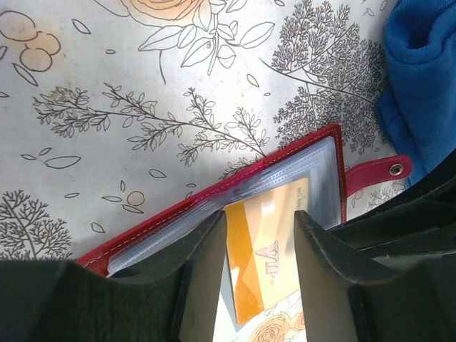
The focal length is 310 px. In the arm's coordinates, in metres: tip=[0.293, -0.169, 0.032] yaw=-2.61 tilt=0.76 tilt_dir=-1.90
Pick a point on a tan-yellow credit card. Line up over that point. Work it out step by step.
Tan-yellow credit card: pixel (260, 216)
Spot straight below the gripper: (247, 203)
Gap right in the image ≈ 0.007 m
Gap up in the image ≈ -0.010 m
Image right, in the arm's axes = (cos(yaw), sin(yaw)) = (cos(-2.61), sin(-2.61)) = (-0.862, -0.507)
Image up, in the arm's axes = (-sin(yaw), cos(yaw)) = (0.507, -0.862)
Move = gap right × image right + gap up × image up = 0.007 × (-0.862, -0.507) + (-0.010) × (0.507, -0.862) = (-0.011, 0.005) m
Goal = tip + move = (0.293, -0.169) + (-0.011, 0.005) = (0.282, -0.164) m
Distance to move = √((-0.011)² + 0.005²) = 0.012 m
Lined up before moving (within 0.02 m)? 0.012 < 0.02, so yes
